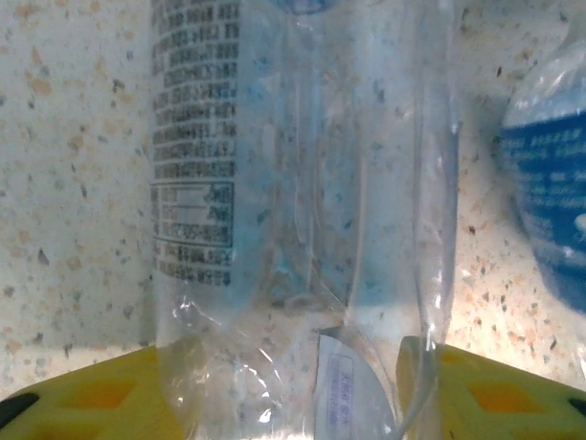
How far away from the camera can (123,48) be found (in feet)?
0.309

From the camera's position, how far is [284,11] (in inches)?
3.76

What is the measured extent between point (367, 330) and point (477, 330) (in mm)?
34

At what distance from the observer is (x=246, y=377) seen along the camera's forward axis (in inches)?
4.09

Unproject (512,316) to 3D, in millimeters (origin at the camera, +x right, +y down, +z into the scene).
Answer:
(66, 29, 110)

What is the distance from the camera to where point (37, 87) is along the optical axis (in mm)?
93

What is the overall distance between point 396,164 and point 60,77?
0.090 meters

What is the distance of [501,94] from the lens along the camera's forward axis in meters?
0.104

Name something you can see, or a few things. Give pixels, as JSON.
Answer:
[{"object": "blue-labelled bottle", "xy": [558, 201]}, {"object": "crushed clear bottle", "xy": [304, 182]}]

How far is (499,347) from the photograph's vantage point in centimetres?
11.1

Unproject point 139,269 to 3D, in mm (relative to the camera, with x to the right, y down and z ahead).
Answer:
(-41, 13, 100)

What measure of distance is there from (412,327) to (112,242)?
87mm

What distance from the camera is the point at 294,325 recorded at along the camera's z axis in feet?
0.346

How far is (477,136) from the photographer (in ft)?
0.343

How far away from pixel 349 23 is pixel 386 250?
0.204ft
